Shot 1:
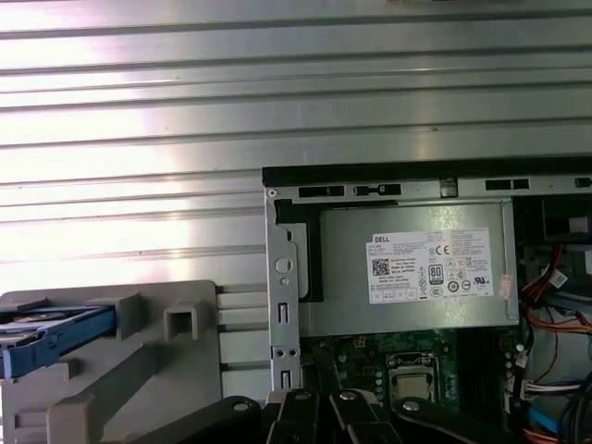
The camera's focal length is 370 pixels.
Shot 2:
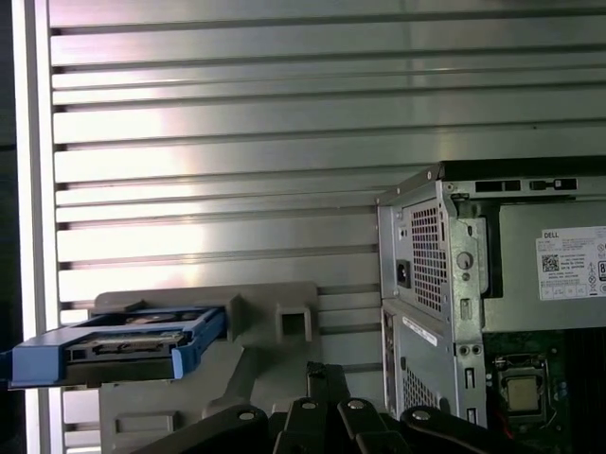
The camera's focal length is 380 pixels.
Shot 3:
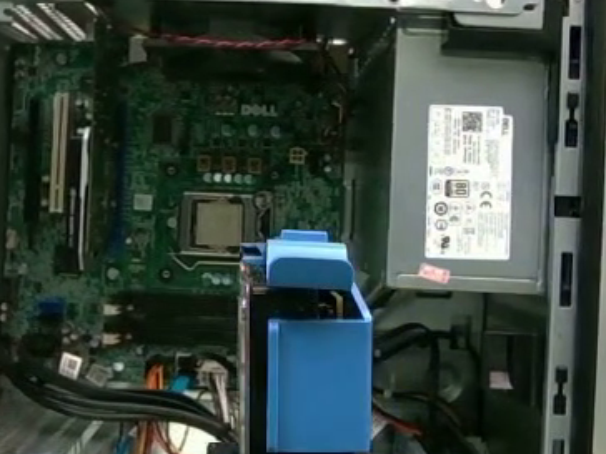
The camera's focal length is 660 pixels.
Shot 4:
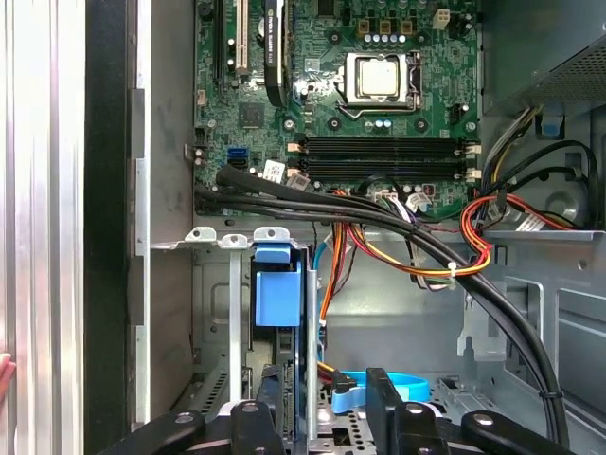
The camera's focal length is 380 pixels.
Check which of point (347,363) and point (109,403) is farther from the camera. Point (347,363)
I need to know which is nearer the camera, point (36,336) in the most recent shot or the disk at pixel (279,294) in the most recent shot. The disk at pixel (279,294) in the most recent shot
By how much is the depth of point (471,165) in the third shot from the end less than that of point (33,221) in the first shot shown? 16.4cm
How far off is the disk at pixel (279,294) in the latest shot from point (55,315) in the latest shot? 26.9cm
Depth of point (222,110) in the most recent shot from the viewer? 32.0cm
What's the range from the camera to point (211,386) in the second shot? 36.1cm
